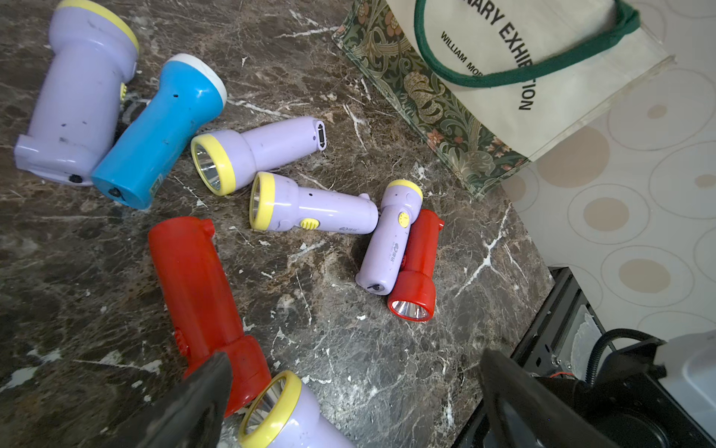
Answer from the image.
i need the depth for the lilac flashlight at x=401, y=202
0.271 m from the camera.
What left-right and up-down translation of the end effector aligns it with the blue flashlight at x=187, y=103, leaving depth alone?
Just 0.129 m to the left and 0.078 m up.
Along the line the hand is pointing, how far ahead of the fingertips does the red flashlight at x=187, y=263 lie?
0.071 m.
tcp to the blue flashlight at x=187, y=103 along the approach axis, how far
0.149 m from the fingertips.
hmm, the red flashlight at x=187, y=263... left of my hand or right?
Left, I think.
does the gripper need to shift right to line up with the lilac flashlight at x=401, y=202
Yes
